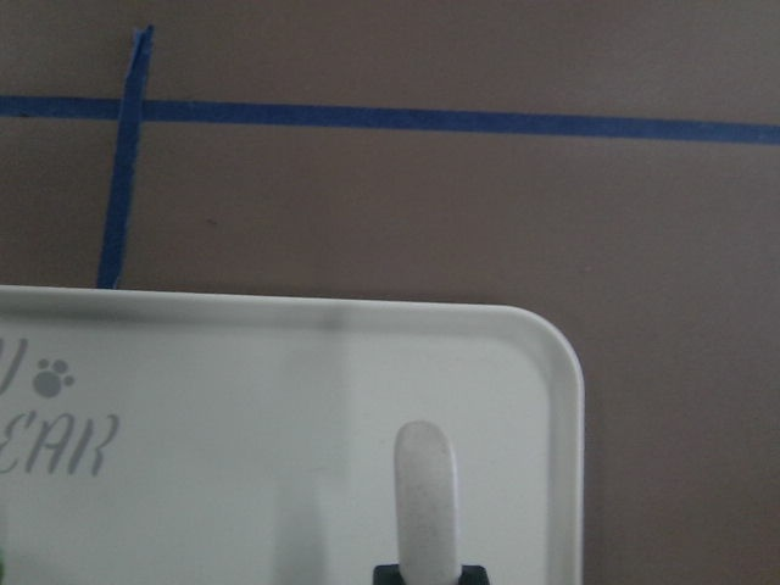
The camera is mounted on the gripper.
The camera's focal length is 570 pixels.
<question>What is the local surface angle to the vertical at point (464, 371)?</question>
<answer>roughly 90 deg</answer>
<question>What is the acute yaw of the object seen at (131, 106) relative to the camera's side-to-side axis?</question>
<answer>roughly 87 deg</answer>
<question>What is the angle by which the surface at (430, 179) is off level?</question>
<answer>roughly 0 deg</answer>
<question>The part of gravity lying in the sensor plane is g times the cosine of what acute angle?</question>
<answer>roughly 80 deg</answer>
